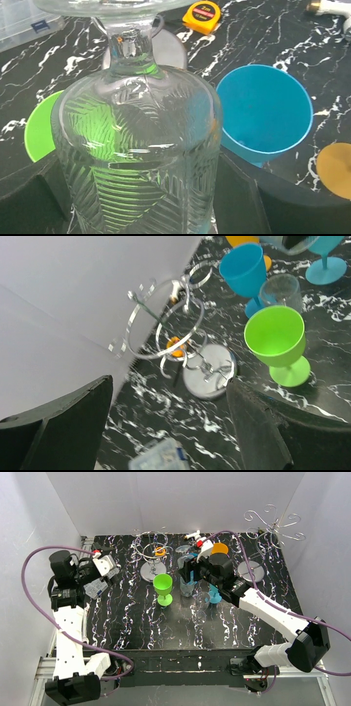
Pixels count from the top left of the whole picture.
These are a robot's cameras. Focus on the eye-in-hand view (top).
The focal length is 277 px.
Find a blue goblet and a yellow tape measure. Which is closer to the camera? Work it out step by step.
Blue goblet: pixel (264, 112), depth ≈ 29.7 cm
Yellow tape measure: pixel (201, 17), depth ≈ 47.0 cm
Depths: 29.7 < 47.0
Closer to the camera: blue goblet
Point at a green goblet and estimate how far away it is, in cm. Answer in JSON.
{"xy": [41, 132], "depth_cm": 27.7}
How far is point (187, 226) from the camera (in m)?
0.121
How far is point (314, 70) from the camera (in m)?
0.425
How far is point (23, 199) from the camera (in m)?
0.089
